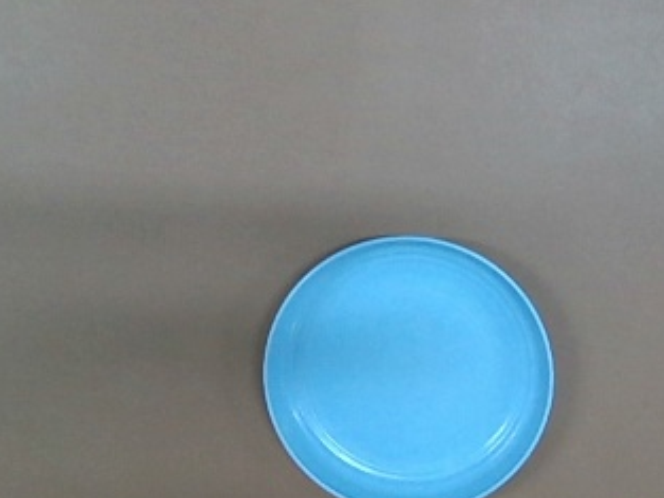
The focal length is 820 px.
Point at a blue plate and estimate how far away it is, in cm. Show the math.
Location: (410, 378)
Endpoints: (261, 377), (554, 377)
Size in the image = 554 - 261 = 293 px
True size ≈ 20.0 cm
Distance from the camera = focal length · true size / size in the image = 820 · 20.0 / 293 = 56.0 cm
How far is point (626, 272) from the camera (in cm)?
56.7
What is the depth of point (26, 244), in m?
0.58
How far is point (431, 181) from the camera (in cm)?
56.5
